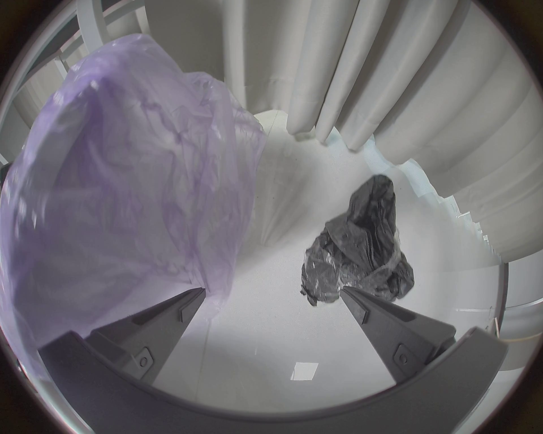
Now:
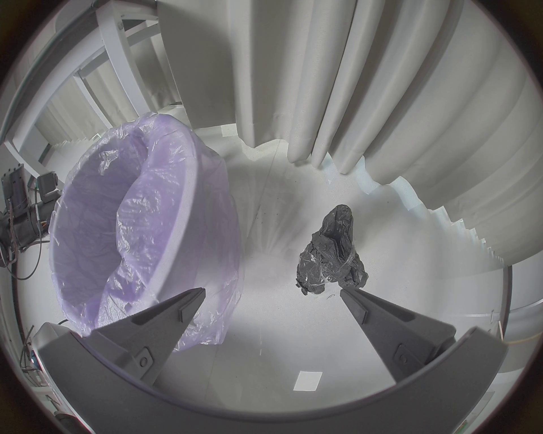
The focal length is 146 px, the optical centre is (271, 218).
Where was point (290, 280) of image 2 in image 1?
[292, 285]
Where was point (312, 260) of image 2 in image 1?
[326, 260]
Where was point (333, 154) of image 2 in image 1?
[340, 128]
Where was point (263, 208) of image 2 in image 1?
[256, 190]
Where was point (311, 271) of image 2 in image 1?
[324, 276]
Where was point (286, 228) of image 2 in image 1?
[285, 215]
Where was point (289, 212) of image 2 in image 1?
[289, 195]
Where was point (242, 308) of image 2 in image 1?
[229, 317]
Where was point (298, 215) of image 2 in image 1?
[300, 199]
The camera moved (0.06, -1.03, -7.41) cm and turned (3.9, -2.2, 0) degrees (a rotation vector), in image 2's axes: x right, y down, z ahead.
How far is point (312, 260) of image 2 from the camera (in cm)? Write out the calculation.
In image 1: (326, 260)
Lens distortion: small
Without the rotation = (326, 260) rotated by (-3.9, 2.2, 0) degrees = (334, 272)
Shift in x = 334 − 312 = 22 px
Pixels from centre = 334 − 271 = 63 px
Depth = (focal length × move right − pixels from centre × move ahead) ÷ shift = (146 × 0.06 − 63 × (-7.41)) ÷ 22 = (8.76 − (-466.83)) ÷ 22 = 475.59 ÷ 22 = 21.6 cm
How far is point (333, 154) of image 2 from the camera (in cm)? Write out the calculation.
In image 1: (340, 128)
Lens distortion: too large to triangulate
Depth ≈ 37.6 cm
